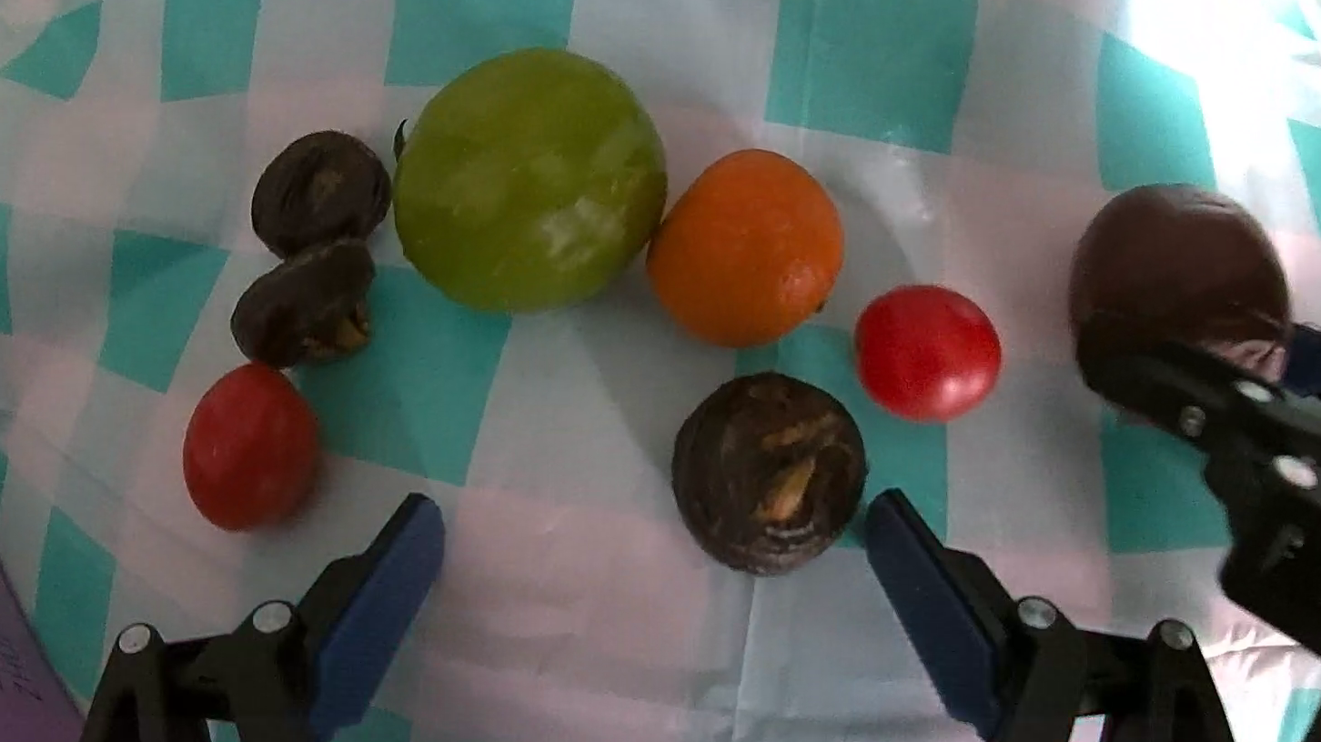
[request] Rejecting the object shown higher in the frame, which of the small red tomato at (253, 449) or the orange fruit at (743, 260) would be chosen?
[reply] the small red tomato
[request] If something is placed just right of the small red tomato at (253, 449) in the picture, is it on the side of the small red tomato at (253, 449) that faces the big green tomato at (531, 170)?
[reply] yes
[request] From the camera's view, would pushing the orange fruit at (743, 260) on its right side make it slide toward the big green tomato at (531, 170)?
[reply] yes
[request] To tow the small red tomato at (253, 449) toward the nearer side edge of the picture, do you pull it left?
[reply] yes
